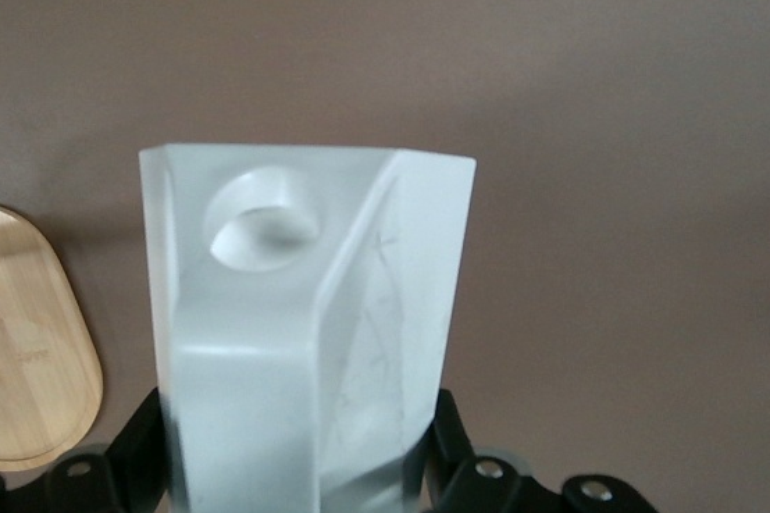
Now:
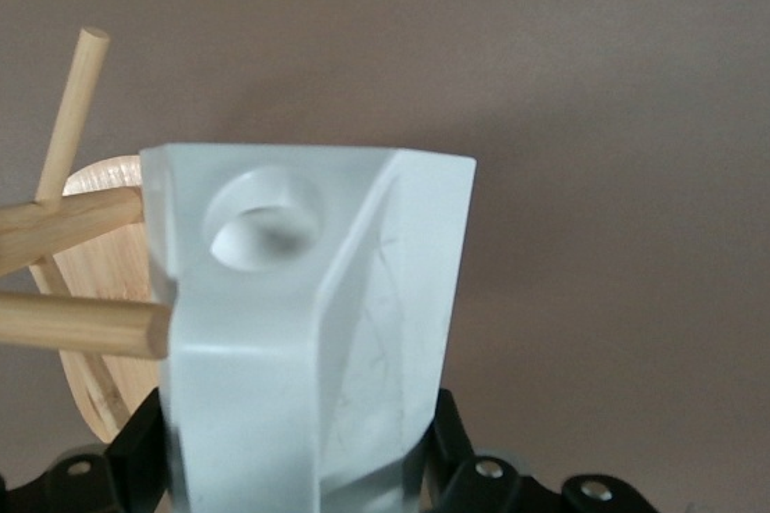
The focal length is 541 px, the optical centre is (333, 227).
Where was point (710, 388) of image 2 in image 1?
[489, 384]
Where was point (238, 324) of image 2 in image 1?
moved
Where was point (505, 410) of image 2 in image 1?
hidden
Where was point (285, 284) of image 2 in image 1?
moved
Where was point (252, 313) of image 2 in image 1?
moved
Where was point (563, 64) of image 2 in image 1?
[346, 116]
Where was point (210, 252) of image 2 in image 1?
moved
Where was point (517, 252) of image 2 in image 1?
hidden
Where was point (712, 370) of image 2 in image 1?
[490, 369]
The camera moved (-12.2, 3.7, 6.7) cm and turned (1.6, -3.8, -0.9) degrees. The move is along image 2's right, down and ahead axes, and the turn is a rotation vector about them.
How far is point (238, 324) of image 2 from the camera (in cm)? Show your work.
Same point in image 1: it moved, so can't triangulate
Estimated depth ~ 9.0 cm
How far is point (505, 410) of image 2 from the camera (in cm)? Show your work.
Same point in image 1: hidden, so can't triangulate
Estimated depth ~ 40.8 cm
